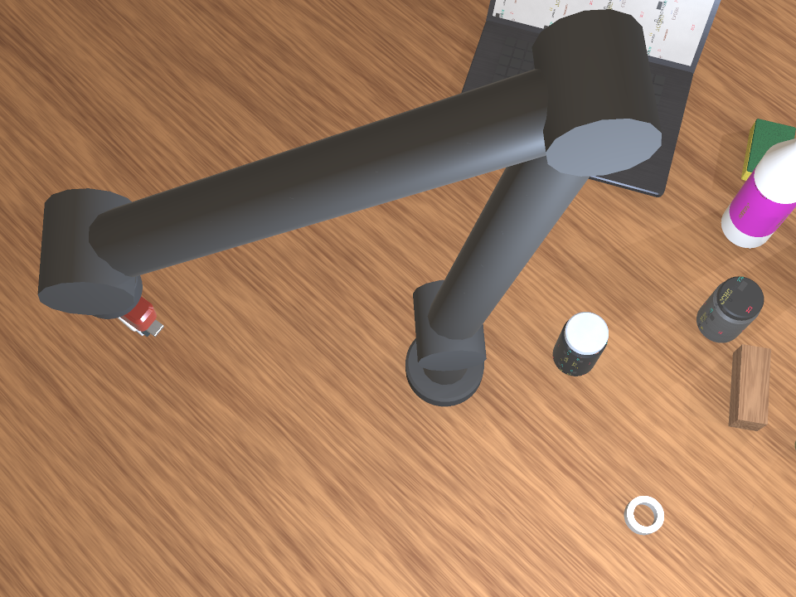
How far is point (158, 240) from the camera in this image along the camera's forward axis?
832mm

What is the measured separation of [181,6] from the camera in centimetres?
161.3

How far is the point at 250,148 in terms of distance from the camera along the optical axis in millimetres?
1516

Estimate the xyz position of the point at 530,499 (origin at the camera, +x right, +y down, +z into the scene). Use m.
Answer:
(0.182, 0.276, 1.317)

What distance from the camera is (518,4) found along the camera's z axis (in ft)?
5.093

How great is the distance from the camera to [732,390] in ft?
4.457

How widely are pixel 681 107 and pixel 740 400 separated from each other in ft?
1.592

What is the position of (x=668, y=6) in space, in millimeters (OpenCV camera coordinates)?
(421, -454, 1492)

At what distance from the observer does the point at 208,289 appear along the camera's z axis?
143.2 centimetres

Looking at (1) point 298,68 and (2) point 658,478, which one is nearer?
(2) point 658,478

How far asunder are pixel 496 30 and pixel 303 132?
0.360 metres

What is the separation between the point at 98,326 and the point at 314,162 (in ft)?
2.482

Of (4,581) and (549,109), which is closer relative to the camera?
(549,109)

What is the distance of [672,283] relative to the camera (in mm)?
1426

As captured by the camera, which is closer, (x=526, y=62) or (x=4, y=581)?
(x=4, y=581)

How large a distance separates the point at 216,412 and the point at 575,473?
1.679 feet

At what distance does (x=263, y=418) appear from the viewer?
1362mm

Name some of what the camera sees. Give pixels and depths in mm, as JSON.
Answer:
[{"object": "jar", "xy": [580, 343], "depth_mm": 1276}]
